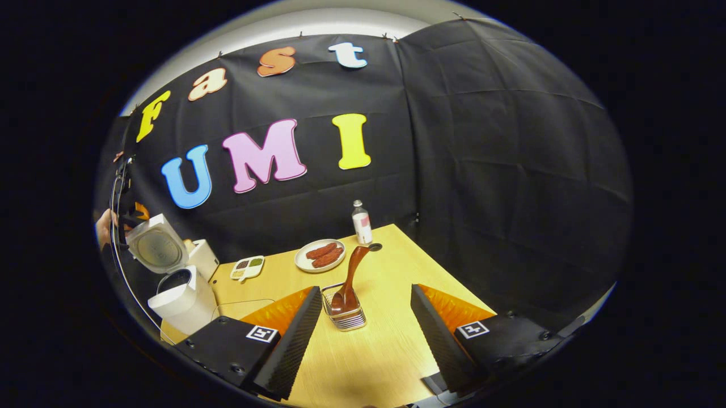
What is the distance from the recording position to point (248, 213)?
72.0 cm

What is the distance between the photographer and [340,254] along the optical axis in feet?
2.106

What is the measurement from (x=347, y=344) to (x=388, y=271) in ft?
0.909

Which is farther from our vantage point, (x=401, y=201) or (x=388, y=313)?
(x=401, y=201)

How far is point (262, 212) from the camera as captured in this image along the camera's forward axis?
745mm

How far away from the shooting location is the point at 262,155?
0.676 meters

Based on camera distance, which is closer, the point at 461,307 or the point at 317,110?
the point at 461,307

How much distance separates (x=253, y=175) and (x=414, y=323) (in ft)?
2.730

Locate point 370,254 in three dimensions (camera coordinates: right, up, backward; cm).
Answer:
(2.3, -18.0, -62.0)

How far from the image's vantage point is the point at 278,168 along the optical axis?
0.721 meters

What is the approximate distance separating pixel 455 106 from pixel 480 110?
144 millimetres

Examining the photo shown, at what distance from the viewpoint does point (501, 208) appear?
62.1 cm

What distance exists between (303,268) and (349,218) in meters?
0.415

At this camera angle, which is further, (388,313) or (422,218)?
(422,218)

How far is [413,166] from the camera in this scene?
100.1cm

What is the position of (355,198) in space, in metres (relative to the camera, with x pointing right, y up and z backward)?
(-0.043, 0.057, -0.902)

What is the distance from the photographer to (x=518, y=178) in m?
0.517
